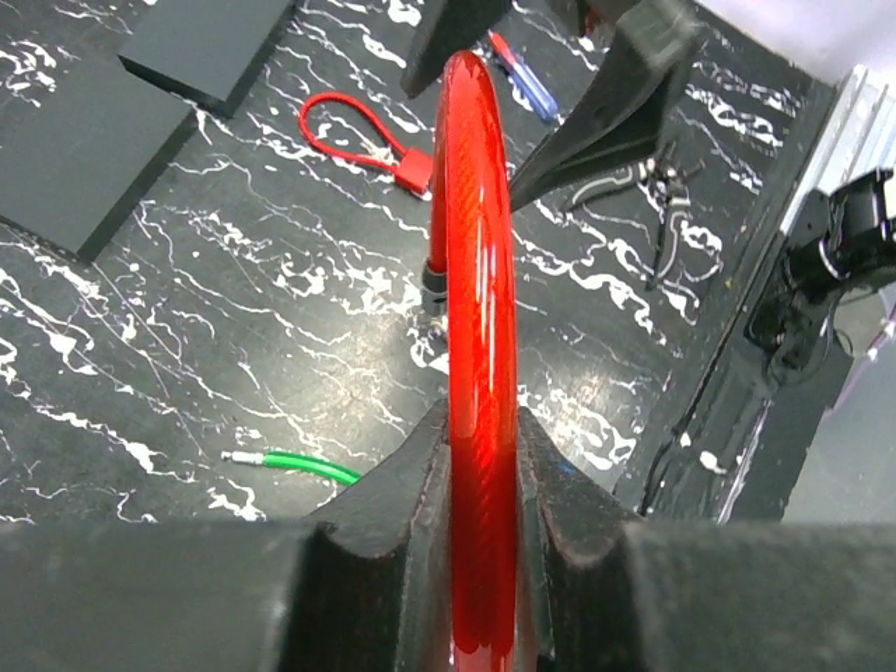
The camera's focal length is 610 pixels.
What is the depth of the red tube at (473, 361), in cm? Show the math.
True size ≈ 1.3 cm
Opposite edges: (450, 363), (516, 360)
Size in pixels = √((516 − 450)² + (363 − 360)²) = 66 px
Distance from the camera = focal length × true size ÷ size in pixels = 610 × 1.3 ÷ 66 = 12.0 cm
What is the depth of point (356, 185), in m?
0.557
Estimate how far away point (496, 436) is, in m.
0.112
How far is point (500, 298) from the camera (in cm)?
11.7
